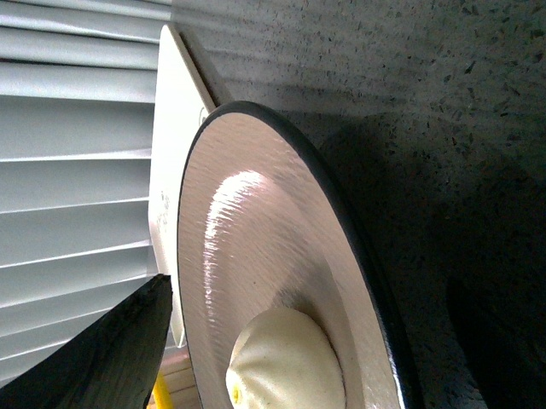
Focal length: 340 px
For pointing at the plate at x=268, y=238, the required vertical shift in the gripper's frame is down.
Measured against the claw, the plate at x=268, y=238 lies left.
